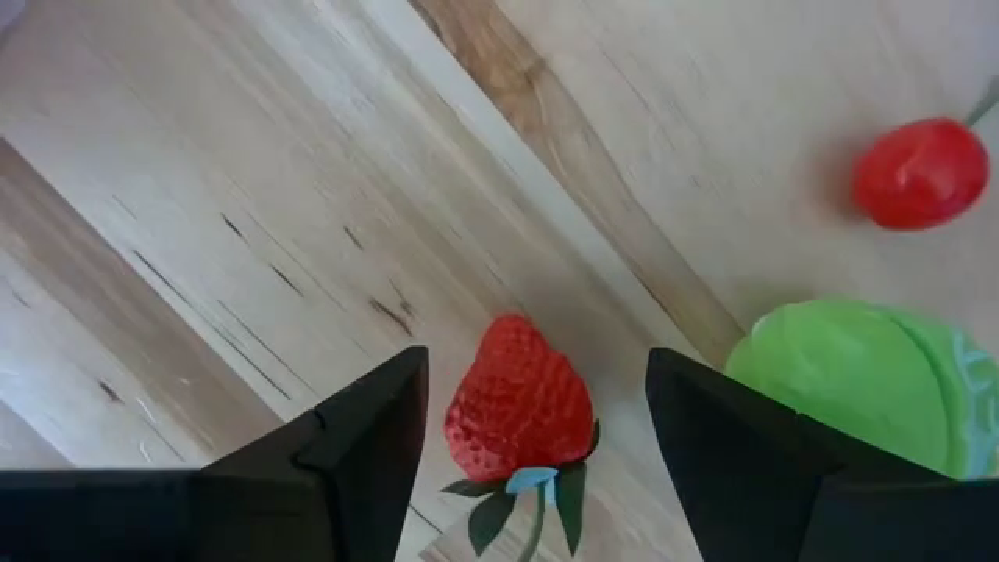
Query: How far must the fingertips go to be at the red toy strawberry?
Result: Distance from the claw tips to the red toy strawberry is estimated at 1.7 centimetres.
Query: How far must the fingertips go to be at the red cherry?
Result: Distance from the claw tips to the red cherry is estimated at 8.8 centimetres.
